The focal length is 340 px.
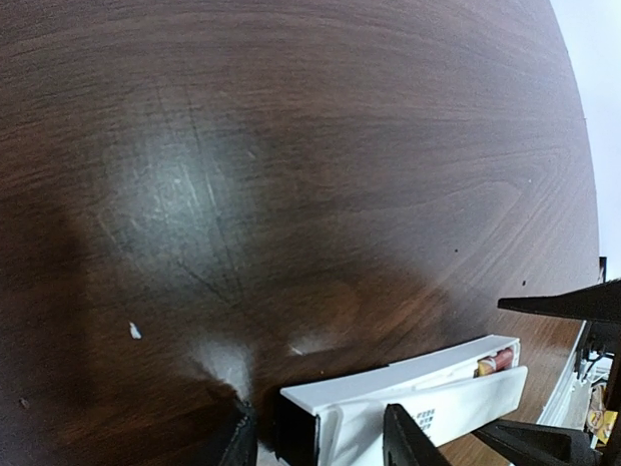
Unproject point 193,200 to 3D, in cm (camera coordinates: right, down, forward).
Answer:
(-3.2, -0.9, 8.8)

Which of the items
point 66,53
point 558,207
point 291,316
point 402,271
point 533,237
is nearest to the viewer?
point 66,53

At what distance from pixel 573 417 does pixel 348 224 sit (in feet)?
2.295

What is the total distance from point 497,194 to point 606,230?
1.977 ft

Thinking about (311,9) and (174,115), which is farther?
(311,9)

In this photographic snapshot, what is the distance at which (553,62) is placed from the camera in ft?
1.123

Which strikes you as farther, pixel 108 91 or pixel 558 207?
pixel 558 207

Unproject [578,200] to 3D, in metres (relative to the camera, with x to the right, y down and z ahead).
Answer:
(0.368, -0.048, 0.362)

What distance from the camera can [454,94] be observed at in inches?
6.50

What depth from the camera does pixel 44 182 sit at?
65mm

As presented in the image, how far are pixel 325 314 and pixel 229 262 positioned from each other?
0.039m

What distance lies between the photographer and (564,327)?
0.320 meters

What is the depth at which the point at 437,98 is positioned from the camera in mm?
155

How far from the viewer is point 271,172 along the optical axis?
0.334 feet

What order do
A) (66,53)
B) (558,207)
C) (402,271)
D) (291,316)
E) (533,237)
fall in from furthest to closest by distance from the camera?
(558,207) → (533,237) → (402,271) → (291,316) → (66,53)

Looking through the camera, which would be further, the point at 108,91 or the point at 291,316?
the point at 291,316

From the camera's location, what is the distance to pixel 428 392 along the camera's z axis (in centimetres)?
10.6

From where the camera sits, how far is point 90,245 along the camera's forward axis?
0.236 feet

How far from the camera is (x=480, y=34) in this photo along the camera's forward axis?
0.197 meters

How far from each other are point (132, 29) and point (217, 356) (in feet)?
0.321

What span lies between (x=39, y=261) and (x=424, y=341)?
15.0 centimetres

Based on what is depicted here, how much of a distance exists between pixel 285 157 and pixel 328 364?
7.2 cm

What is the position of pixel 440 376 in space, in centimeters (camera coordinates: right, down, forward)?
(5.1, 5.6, 11.7)
